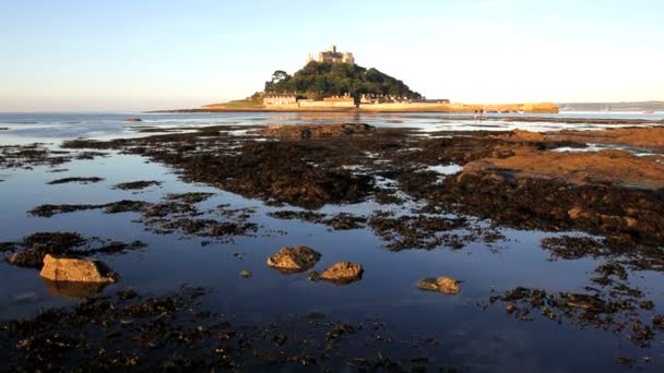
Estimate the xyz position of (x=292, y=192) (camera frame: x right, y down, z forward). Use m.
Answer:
(-1.76, 0.27, 21.16)

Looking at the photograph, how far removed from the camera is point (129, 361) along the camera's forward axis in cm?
757

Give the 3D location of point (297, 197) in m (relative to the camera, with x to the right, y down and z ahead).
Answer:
(-1.49, 0.50, 20.73)

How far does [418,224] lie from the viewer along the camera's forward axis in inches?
647

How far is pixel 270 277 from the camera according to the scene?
11.6m

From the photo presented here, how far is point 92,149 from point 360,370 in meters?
41.7

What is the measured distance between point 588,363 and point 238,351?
5.74 meters

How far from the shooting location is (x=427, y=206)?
62.7 ft

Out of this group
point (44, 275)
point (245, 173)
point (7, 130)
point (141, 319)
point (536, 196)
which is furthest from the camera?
point (7, 130)

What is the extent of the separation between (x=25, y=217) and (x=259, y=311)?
41.1 ft

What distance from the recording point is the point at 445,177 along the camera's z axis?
26.2m

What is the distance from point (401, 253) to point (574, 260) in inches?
183

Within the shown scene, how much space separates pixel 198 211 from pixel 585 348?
13.9m

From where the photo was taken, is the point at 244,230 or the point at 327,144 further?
the point at 327,144

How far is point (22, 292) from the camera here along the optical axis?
1040cm

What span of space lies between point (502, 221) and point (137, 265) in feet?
39.2

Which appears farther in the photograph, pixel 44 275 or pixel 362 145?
pixel 362 145

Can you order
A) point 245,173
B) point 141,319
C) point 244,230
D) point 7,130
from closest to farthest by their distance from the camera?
point 141,319, point 244,230, point 245,173, point 7,130

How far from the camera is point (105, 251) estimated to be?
1346cm

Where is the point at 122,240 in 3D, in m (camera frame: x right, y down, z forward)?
(-6.35, 1.64, 14.52)

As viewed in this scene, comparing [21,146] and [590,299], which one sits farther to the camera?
[21,146]

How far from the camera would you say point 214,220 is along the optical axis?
16797 millimetres

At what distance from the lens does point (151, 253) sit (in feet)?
43.6
